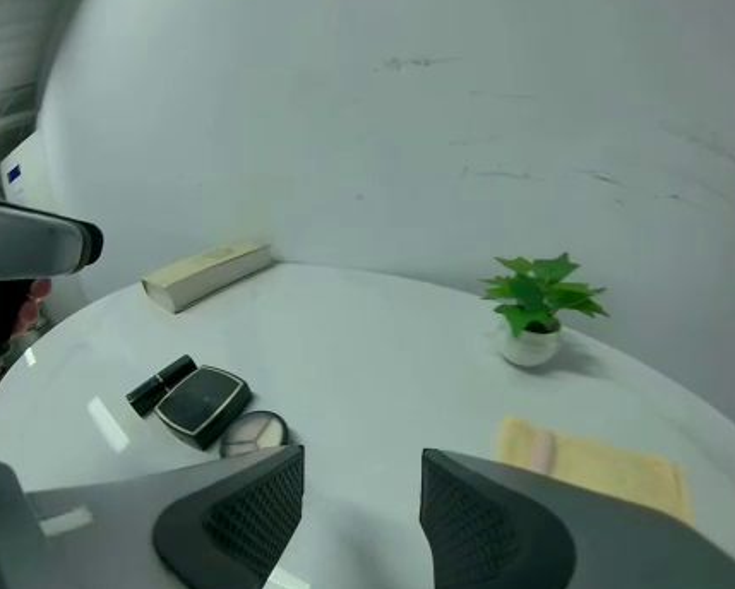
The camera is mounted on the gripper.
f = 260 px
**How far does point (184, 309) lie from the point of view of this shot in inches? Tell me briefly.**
The camera sees point (184, 309) at a depth of 14 inches.

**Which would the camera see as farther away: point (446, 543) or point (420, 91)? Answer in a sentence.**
In this photo, of point (446, 543) and point (420, 91), the more distant one is point (420, 91).

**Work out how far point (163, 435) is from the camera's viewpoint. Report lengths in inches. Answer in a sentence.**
As far as I can tell, point (163, 435) is 6 inches from the camera.

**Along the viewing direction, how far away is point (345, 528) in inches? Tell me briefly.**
Point (345, 528) lies at roughly 4 inches from the camera.

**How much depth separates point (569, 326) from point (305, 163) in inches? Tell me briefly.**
The range offset of point (305, 163) beyond point (569, 326) is 4 inches.

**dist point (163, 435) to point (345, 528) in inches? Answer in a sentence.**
The vector from point (163, 435) to point (345, 528) has a length of 7 inches.

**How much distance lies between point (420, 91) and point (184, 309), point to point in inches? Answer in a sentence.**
A string stretched from point (420, 91) to point (184, 309) would measure 19 inches.

